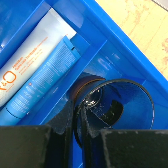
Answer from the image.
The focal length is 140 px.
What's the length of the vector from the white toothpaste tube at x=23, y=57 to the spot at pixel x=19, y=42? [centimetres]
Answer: approximately 2.0 centimetres
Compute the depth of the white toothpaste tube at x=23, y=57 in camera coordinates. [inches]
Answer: approximately 7.0 inches
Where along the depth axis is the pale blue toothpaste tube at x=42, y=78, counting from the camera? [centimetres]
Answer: approximately 18.6 centimetres
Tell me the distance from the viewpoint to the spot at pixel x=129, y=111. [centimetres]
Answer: approximately 16.3 centimetres
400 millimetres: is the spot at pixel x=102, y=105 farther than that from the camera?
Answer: nope
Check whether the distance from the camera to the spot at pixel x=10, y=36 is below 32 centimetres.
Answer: yep
